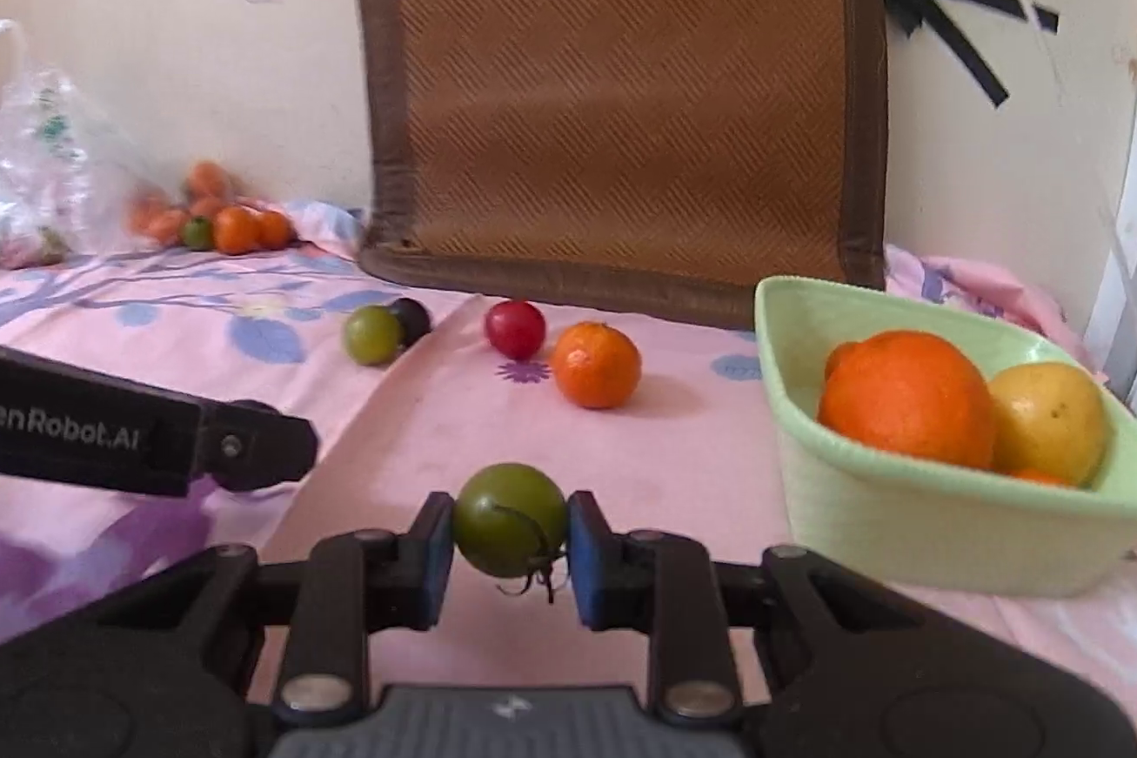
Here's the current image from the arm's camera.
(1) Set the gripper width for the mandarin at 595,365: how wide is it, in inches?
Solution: roughly 1.5 inches
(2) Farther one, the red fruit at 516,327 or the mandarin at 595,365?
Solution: The red fruit.
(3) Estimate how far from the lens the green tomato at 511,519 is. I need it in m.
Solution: About 0.124 meters.
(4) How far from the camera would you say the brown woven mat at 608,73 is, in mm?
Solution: About 411 millimeters from the camera.
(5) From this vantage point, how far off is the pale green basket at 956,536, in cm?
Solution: I'd say 15.1 centimeters.
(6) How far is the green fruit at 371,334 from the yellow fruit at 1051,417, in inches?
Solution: About 11.2 inches, straight-line.
